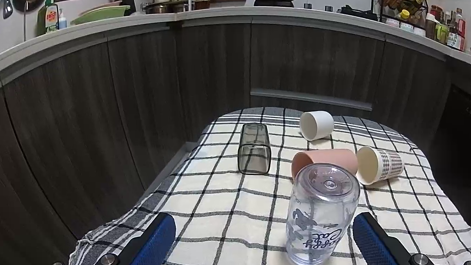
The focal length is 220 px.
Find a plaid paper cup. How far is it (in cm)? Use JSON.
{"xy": [380, 165], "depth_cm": 33.7}
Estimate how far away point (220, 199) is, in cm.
33.1
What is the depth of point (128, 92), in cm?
65.8
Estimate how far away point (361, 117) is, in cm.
93.9
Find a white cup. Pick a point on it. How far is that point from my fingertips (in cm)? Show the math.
Where the fingertips would meet: pixel (263, 209), depth ≈ 13.1 cm
White cup: pixel (316, 124), depth ≈ 45.8 cm
Ahead = object depth − fingertip depth = 45.8 − 13.1 = 32.7 cm
Right of the fingertips ≈ 11.5 cm
Down from the fingertips ≈ -9.6 cm
Total distance = √(ahead² + right² + down²) = √(32.7² + 11.5² + (-9.6)²) = 36.0 cm
